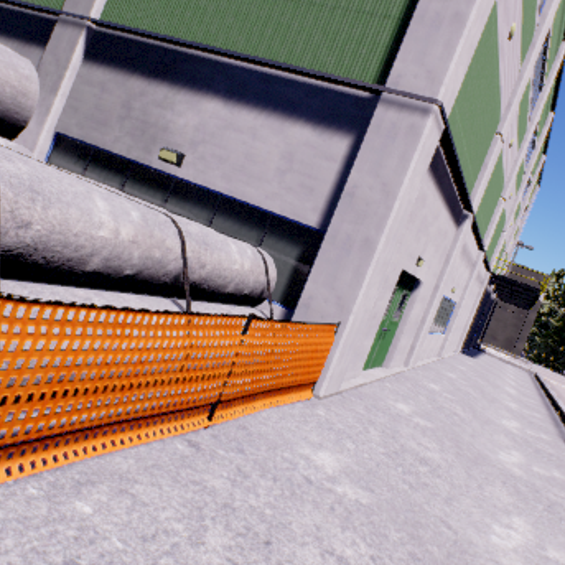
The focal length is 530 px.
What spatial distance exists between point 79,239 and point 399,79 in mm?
6025

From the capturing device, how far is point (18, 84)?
10326mm

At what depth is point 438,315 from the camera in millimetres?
19923

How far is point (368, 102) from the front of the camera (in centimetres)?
886

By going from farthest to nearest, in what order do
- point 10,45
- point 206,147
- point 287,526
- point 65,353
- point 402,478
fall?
1. point 10,45
2. point 206,147
3. point 402,478
4. point 287,526
5. point 65,353

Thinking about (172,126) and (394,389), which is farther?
(394,389)

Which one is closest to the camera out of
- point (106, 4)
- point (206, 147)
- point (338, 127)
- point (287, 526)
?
point (287, 526)

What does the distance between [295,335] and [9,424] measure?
157 inches

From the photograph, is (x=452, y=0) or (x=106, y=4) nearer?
(x=452, y=0)

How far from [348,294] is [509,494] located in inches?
163

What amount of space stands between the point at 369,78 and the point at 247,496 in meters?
7.09

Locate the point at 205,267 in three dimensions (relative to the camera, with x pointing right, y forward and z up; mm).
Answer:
(-972, 6735, 207)

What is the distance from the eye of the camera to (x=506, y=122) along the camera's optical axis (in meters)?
15.3

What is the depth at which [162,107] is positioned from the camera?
1060 centimetres

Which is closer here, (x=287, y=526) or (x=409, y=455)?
(x=287, y=526)

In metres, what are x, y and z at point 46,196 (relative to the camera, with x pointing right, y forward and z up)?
(-1.98, 4.47, 0.73)

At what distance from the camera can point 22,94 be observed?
34.2 feet

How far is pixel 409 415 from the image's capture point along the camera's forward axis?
999 cm

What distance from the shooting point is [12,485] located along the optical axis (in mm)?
3519

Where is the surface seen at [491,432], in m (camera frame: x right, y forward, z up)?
(5.11, 12.94, -3.61)

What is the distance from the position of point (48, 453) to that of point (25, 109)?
8991mm

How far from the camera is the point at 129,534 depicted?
3.50 metres

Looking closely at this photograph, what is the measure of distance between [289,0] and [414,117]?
362cm
